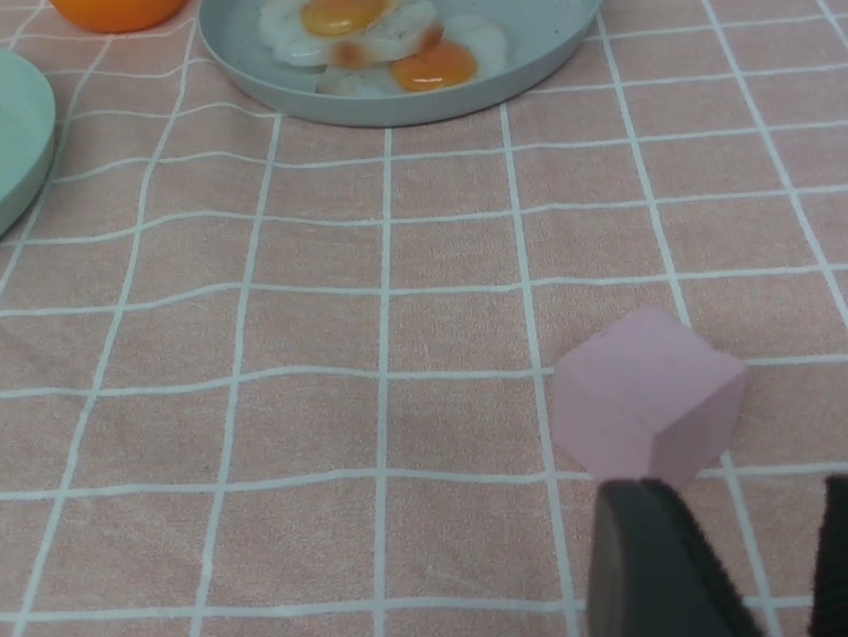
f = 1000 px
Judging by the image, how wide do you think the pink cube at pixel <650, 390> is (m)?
0.051
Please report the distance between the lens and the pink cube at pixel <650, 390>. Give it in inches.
10.0
